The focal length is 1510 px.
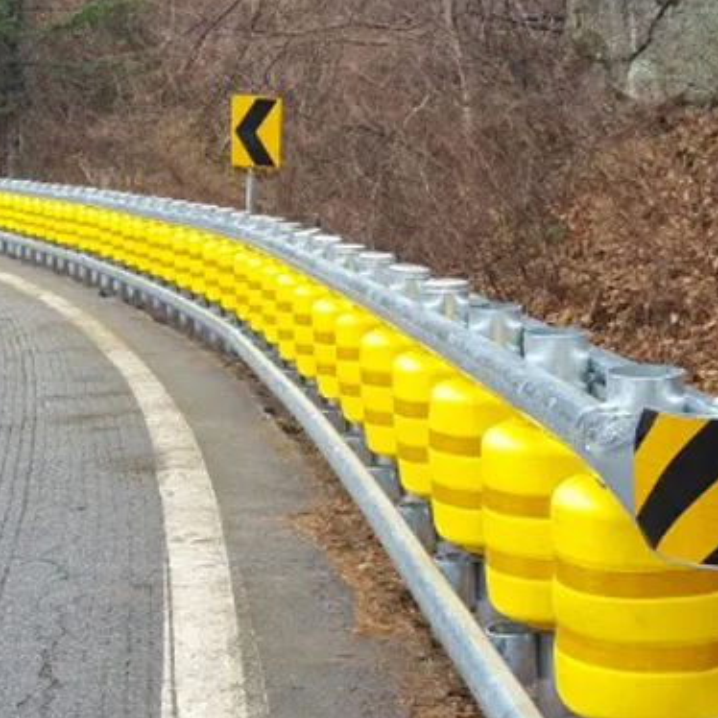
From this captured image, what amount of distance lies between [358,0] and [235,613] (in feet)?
48.4

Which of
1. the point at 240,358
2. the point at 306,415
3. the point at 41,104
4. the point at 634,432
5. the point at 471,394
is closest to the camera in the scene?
the point at 634,432

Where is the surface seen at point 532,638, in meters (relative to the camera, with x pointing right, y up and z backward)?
(0.42, -0.67, -3.63)

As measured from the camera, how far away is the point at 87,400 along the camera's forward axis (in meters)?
9.20

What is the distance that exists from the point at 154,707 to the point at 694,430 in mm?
2206

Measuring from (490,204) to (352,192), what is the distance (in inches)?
152

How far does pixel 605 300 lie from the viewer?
11160 millimetres

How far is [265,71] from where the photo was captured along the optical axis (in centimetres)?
1909

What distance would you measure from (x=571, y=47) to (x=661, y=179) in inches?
103

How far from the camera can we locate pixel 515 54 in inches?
621

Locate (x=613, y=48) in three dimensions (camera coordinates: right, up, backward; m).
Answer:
(2.32, 2.83, -13.91)

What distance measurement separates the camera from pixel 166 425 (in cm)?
837

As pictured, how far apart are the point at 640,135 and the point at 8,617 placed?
9397 mm

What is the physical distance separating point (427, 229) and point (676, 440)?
39.1ft

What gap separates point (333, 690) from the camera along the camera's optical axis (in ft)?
14.2

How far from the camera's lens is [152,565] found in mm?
5588

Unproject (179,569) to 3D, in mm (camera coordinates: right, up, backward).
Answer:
(-659, -772, -5532)

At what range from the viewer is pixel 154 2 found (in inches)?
1164

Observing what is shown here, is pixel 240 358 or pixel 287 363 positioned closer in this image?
pixel 287 363

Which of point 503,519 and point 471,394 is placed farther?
point 471,394

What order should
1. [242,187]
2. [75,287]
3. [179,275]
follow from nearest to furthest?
[179,275] → [75,287] → [242,187]

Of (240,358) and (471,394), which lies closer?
(471,394)

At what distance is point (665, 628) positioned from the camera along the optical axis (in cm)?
271
